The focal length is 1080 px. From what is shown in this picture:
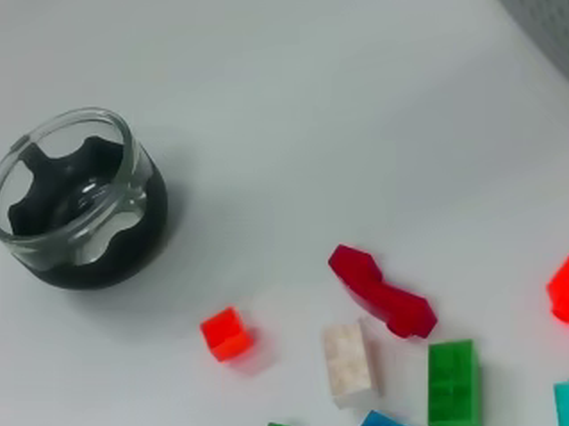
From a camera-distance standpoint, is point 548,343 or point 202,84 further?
point 202,84

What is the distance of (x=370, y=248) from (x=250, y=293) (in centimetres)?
5.2

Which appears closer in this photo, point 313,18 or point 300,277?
point 300,277

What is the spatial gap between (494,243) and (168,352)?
0.137 meters

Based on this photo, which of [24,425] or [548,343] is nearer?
[548,343]

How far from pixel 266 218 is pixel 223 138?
0.060 metres

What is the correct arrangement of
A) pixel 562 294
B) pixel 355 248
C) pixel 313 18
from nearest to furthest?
pixel 562 294 < pixel 355 248 < pixel 313 18

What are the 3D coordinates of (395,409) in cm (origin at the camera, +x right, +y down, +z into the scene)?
(3.9, 6.9, 38.0)

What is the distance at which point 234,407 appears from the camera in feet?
1.343

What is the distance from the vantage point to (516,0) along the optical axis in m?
0.435

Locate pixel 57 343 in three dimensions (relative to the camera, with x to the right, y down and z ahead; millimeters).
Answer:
(-99, 57, 468)

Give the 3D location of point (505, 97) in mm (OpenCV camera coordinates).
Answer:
(90, -47, 448)

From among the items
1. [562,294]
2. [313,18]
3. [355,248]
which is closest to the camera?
[562,294]

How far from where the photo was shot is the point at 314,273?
1.421 ft

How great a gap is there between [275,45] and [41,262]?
0.161 metres

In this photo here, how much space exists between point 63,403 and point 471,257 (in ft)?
0.583

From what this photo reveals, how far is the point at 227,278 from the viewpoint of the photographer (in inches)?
17.70

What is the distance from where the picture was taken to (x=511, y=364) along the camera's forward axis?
0.375 meters

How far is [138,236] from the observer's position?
0.454 meters

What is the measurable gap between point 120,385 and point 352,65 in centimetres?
18.0

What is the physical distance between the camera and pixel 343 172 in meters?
0.460

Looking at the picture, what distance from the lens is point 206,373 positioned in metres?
0.424

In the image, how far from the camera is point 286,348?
1.365 ft
